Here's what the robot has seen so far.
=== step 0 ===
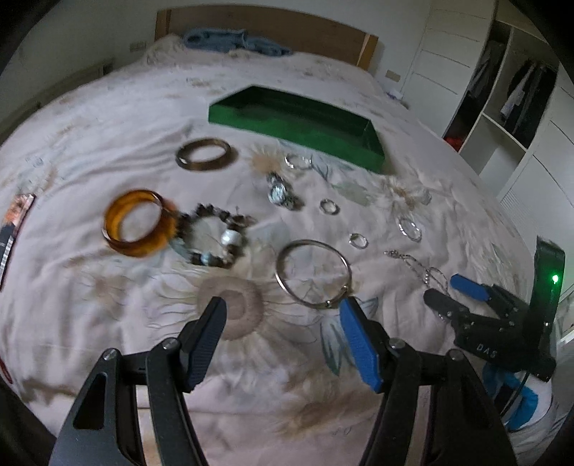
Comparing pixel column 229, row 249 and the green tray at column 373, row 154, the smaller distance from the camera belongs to pixel column 229, row 249.
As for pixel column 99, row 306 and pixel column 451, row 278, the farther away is pixel column 451, row 278.
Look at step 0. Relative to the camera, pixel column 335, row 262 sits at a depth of twenty centimetres.
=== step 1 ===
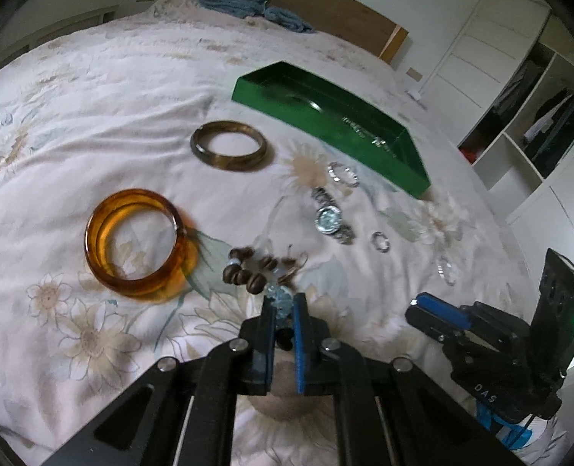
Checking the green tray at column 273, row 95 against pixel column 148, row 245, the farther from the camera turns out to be the green tray at column 273, row 95.
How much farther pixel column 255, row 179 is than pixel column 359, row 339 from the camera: five centimetres.
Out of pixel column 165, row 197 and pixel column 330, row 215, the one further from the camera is pixel column 330, row 215.
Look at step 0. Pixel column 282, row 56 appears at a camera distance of one hundred ten centimetres.
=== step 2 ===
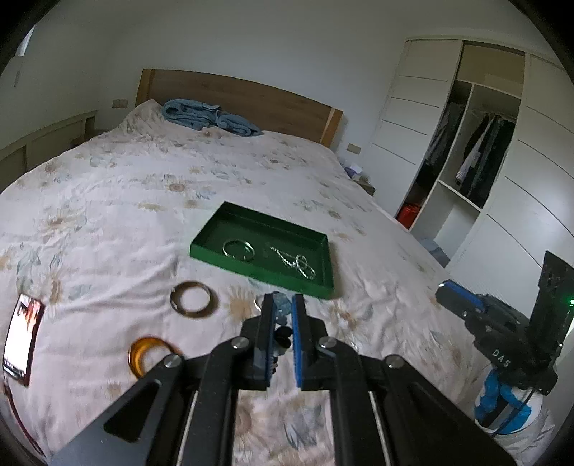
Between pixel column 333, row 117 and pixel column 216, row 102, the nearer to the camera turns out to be pixel column 216, row 102.
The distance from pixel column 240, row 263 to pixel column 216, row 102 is one hundred sixty-eight centimetres.
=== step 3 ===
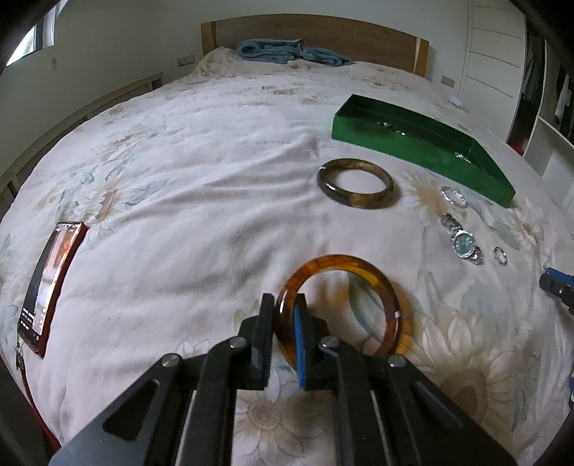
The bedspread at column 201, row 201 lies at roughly eighteen centimetres from the camera.
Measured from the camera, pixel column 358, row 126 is twenty-four centimetres away.
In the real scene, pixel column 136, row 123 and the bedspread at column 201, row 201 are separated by forty-two centimetres, point to point.
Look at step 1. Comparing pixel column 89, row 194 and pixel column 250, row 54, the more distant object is pixel column 250, row 54.
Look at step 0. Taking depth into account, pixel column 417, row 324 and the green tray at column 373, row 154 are twenty-five centimetres apart.
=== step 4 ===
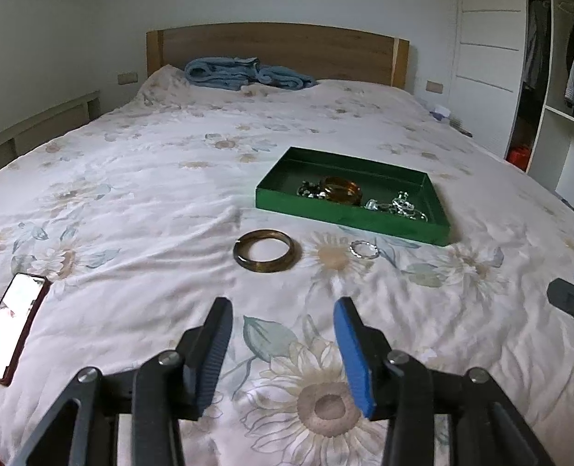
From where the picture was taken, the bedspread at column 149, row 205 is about forty-three centimetres away.
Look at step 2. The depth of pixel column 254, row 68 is one hundred forty-five centimetres.
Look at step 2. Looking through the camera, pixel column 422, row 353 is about thirty-eight centimetres away.
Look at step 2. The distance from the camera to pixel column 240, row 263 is forty-one centimetres.
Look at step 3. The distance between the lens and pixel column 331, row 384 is six centimetres.
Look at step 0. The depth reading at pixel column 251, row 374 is thirteen centimetres.
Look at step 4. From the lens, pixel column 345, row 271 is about thirty-three centimetres away.
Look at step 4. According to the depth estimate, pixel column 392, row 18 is one hundred fifty-four centimetres from the camera.
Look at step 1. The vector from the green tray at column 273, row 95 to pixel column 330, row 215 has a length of seventeen centimetres.
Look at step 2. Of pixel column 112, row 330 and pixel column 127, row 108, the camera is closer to pixel column 112, row 330.
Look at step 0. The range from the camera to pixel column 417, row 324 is eighteen centimetres.
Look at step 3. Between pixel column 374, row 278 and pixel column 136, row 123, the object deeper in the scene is pixel column 136, row 123.
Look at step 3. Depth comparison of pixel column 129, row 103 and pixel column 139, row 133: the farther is pixel column 129, row 103.
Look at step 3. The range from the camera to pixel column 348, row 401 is five centimetres.
